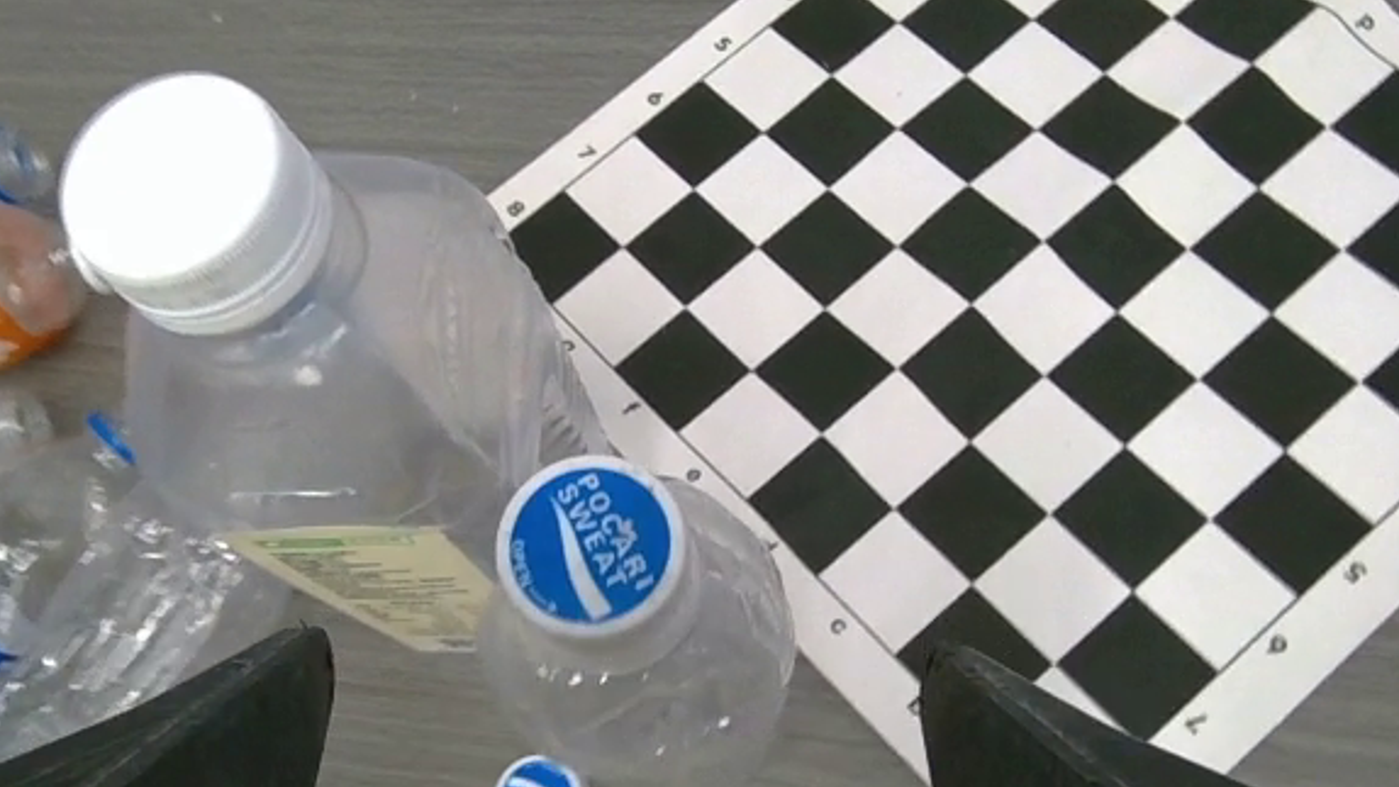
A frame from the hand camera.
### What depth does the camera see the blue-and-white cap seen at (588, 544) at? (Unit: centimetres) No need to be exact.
roughly 16cm

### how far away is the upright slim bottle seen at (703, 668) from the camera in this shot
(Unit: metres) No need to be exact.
roughly 0.19m

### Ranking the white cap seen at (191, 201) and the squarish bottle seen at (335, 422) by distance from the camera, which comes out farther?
the squarish bottle

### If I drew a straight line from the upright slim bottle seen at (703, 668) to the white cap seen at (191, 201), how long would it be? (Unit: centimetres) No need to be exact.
roughly 12cm

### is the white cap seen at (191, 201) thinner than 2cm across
no

